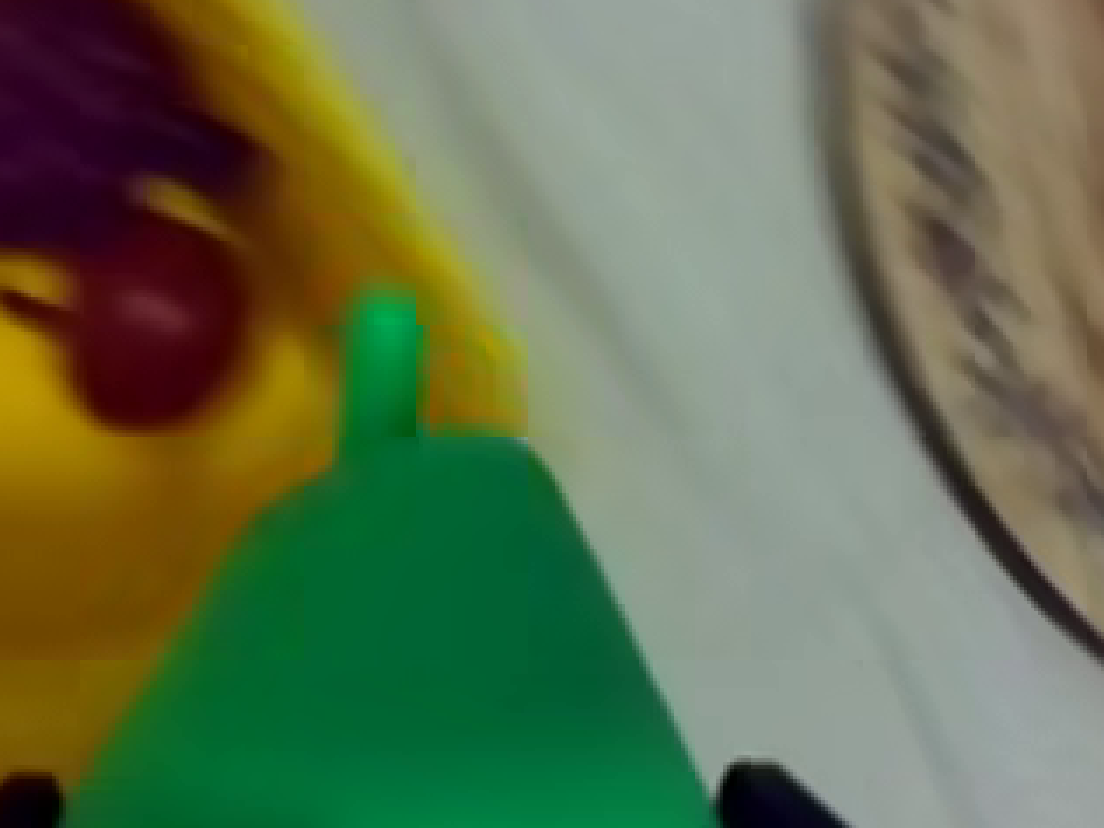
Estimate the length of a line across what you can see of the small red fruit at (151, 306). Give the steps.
Actual span ≈ 4.4 cm
Endpoints: (73, 372), (221, 249)
Span in pixels = √((221 - 73)² + (372 - 249)²) = 192 px
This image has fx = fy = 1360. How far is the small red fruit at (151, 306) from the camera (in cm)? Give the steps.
Distance = focal length · actual span / span in pixels = 1360 · 4.4 / 192 = 31.2 cm
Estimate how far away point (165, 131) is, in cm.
30.9
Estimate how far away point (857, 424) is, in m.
0.323
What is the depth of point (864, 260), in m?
0.322
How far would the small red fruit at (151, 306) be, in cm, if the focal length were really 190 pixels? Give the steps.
Distance = focal length · actual span / span in pixels = 190 · 4.4 / 192 = 4.4 cm
